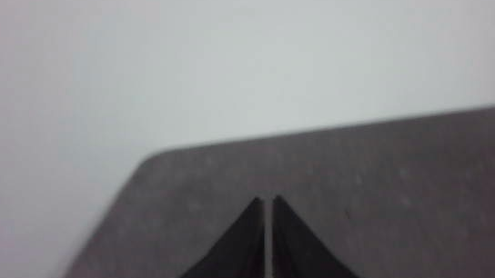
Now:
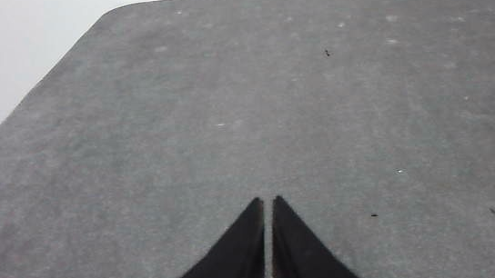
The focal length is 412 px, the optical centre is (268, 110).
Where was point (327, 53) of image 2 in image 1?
[346, 213]
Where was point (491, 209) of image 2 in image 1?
out of view
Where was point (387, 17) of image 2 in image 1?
[399, 171]
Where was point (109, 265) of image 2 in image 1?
out of view
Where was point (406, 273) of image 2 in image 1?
out of view
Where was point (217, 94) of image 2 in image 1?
hidden
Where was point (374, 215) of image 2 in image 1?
out of view
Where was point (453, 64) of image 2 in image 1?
[464, 231]
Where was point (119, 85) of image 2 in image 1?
[158, 249]
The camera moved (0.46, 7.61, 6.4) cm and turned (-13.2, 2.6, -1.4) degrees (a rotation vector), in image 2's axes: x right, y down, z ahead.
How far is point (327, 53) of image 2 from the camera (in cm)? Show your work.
Same point in image 1: (346, 213)
Lens distortion: small
With the camera's turn undone = (346, 213) rotated by (13.2, -2.6, 1.4) degrees = (323, 117)
Parallax in y = 117 − 53 = 64 px
Pixels from centre = 117 − 110 = 7 px
Depth = (focal length × move down − pixels from centre × move ahead) / parallax = (412 × 7.61 − 7 × 6.4) / 64 = (3135.32 − 44.8) / 64 = 3090.52 / 64 = 48.3 cm
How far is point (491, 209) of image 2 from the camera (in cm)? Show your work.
Same point in image 1: out of view, so can't triangulate
Depth by eye ≈ 26.1 cm
